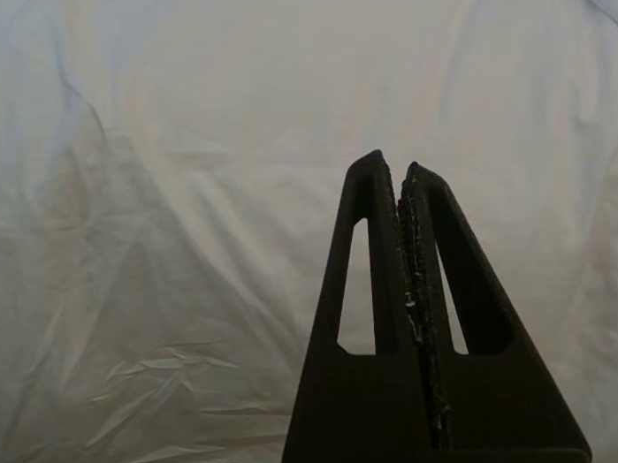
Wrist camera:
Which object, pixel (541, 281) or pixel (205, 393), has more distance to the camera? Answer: pixel (205, 393)
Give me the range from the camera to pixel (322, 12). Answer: 14 in
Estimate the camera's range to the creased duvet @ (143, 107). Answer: 14 in
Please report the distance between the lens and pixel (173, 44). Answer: 14 in
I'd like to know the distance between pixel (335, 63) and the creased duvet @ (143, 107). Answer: 5 in
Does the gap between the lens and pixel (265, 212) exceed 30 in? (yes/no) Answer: no
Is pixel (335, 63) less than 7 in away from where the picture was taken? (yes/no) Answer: no
